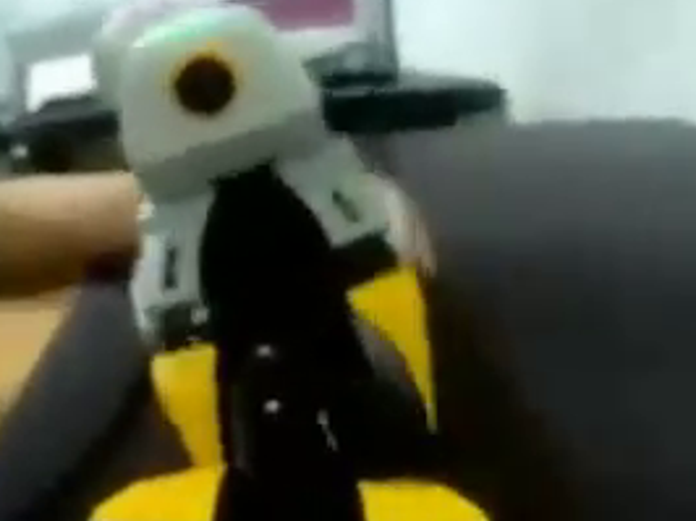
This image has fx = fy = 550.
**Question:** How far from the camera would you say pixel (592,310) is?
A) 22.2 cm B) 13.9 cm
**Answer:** A) 22.2 cm

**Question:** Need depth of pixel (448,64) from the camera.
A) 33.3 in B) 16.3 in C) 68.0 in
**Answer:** C) 68.0 in

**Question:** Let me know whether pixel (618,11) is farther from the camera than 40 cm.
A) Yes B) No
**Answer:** A) Yes

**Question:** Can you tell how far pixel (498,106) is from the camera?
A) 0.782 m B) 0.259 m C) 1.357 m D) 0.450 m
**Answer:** C) 1.357 m

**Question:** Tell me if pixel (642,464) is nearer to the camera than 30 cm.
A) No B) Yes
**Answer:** B) Yes

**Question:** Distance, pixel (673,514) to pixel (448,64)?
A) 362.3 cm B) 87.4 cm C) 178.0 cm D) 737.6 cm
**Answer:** C) 178.0 cm

